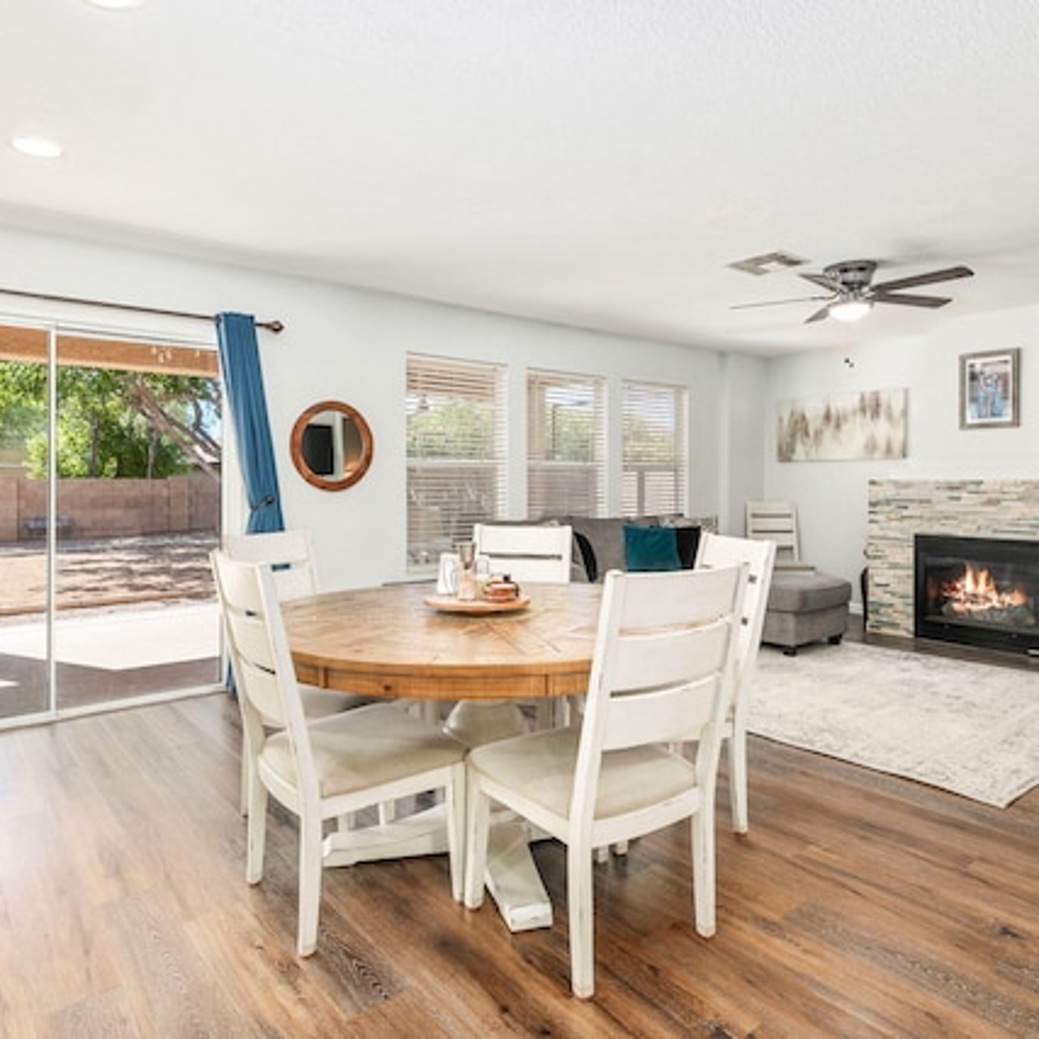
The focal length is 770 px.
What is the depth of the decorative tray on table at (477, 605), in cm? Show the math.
Edges: (426, 605), (528, 607)
Real span: about 34.0 cm
Apparent span = sqrt((528 - 426)^2 + (607 - 605)^2) = 102 px
Distance from the camera = focal length * real span / apparent span = 770 * 34.0 / 102 = 256.7 cm
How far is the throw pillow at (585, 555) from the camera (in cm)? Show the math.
Edges: (576, 530), (592, 582)
Real span: about 39.6 cm
Apparent span = sqrt((592 - 576)^2 + (582 - 530)^2) = 54 px
Distance from the camera = focal length * real span / apparent span = 770 * 39.6 / 54 = 564.7 cm
